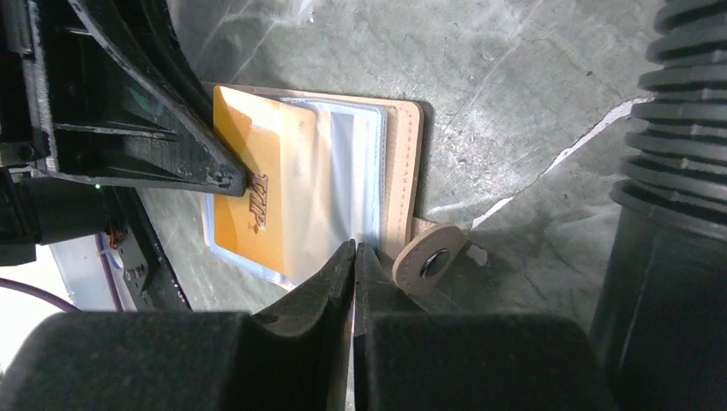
Prompt: Depth reading at pixel (189, 235)? Roughly is fine.
Response: 28 cm, roughly.

Prompt: Depth reading at pixel (660, 349)? Roughly is fine.
Response: 6 cm, roughly.

Prompt: Depth reading at pixel (205, 279)? Roughly is fine.
Response: 28 cm, roughly.

Prompt: Depth reading at pixel (187, 128)? Roughly is fine.
Response: 16 cm, roughly.

Prompt: Depth reading at pixel (136, 391)? Roughly is fine.
Response: 3 cm, roughly.

Prompt: Depth reading at pixel (331, 305)? Roughly is fine.
Response: 8 cm, roughly.

